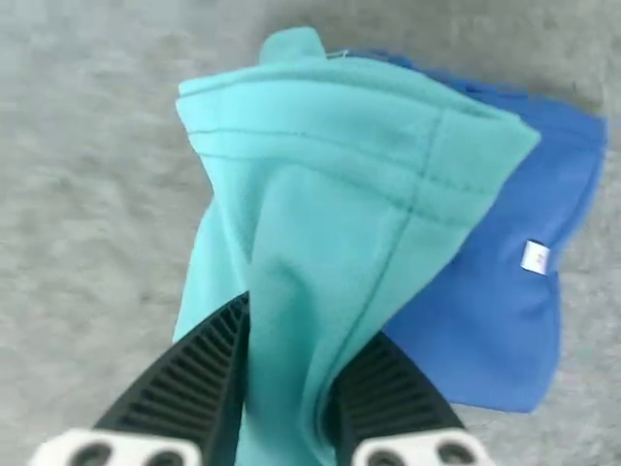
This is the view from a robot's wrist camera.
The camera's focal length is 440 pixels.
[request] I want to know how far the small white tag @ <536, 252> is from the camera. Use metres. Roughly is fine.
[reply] 0.22 m
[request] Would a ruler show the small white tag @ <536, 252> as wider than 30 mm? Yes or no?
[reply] no
